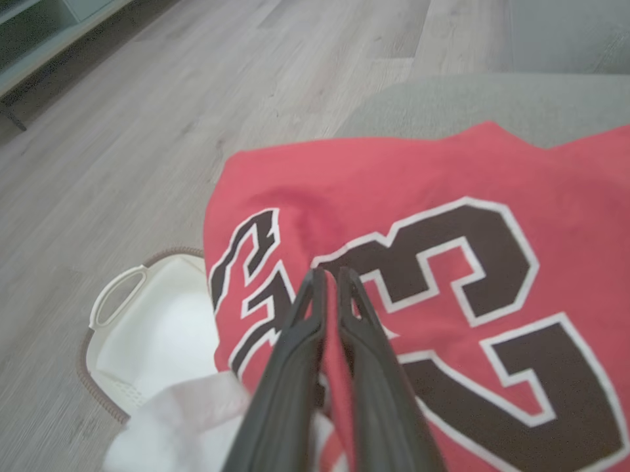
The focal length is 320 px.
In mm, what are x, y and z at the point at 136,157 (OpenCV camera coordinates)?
(-549, -244, 1018)

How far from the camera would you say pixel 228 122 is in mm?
1023

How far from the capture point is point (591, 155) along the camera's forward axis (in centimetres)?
18.3

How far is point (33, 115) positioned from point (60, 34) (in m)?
0.393

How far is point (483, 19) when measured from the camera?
1.092 metres

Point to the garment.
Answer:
(567, 230)

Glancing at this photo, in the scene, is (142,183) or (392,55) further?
(392,55)

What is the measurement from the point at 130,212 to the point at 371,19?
1.121 meters

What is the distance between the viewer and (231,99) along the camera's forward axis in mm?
1102

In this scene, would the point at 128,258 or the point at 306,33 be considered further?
the point at 306,33

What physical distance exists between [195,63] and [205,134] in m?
0.536

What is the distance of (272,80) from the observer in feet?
3.685

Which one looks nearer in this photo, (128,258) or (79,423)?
(79,423)

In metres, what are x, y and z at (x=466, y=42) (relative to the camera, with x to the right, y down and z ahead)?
(0.489, -0.629, 1.024)

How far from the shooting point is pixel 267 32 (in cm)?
138.3

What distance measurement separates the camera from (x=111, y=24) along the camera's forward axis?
1.901 meters

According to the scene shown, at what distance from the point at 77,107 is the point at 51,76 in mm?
544

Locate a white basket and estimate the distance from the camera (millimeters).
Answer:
[121,314], 501 millimeters

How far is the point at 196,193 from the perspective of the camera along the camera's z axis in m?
0.853
